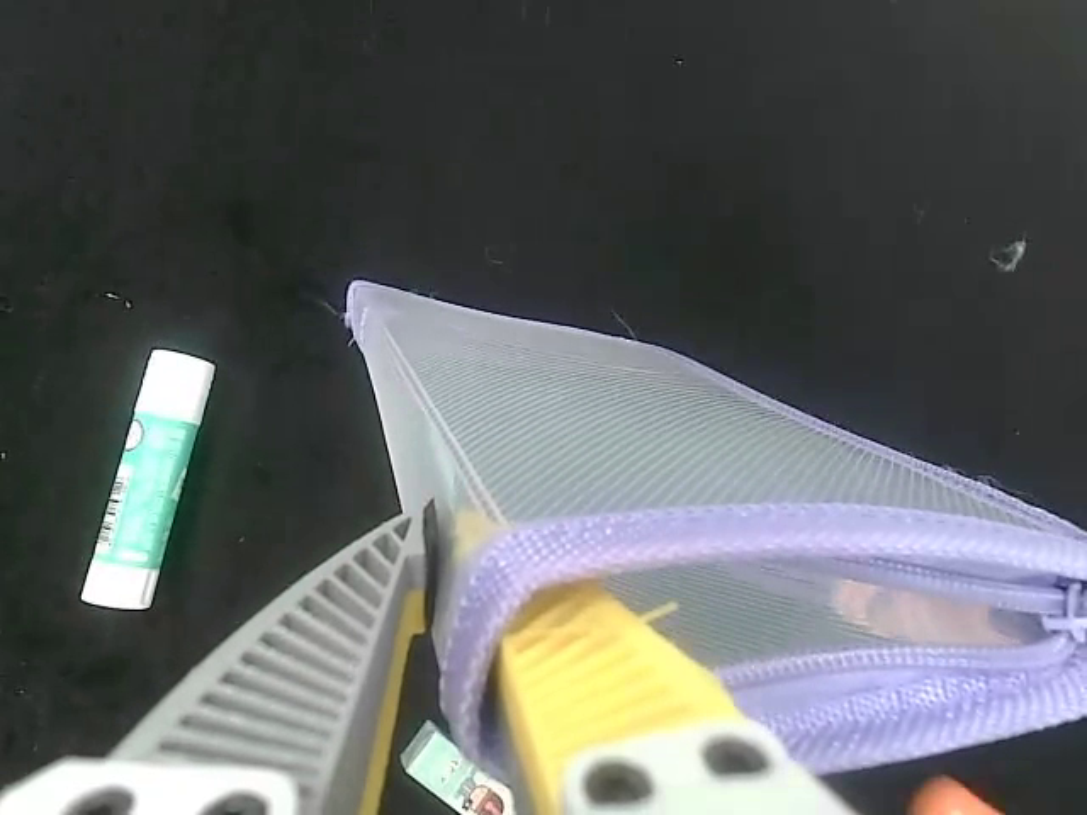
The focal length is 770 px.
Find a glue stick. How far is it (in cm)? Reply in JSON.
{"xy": [123, 576], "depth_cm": 24.4}
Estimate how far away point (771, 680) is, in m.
0.132
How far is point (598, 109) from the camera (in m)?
0.309
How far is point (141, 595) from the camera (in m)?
0.246
